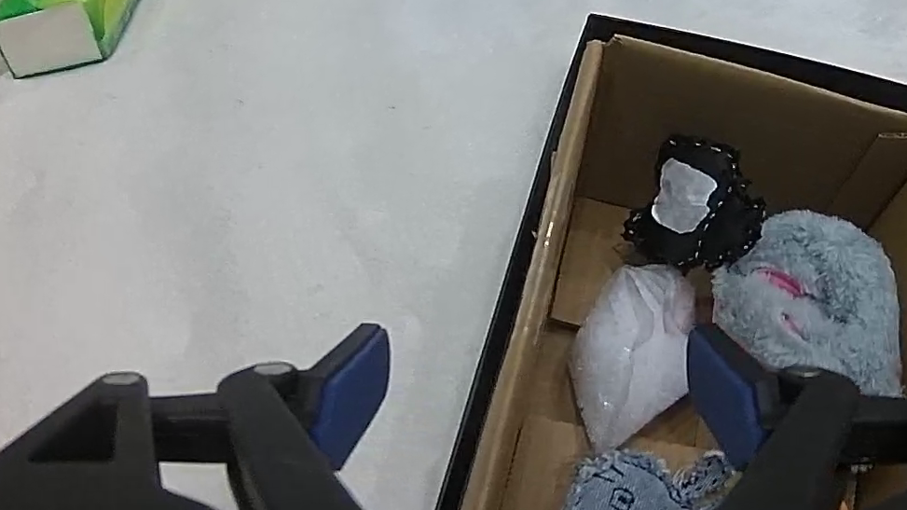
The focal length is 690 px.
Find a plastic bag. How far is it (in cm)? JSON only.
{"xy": [629, 367], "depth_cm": 23.8}
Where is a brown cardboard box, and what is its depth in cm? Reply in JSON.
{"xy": [816, 149], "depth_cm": 27.4}
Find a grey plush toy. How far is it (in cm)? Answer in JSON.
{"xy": [810, 296], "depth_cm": 23.5}
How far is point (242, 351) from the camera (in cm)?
27.9
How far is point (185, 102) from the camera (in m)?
0.384
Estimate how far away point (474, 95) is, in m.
0.393
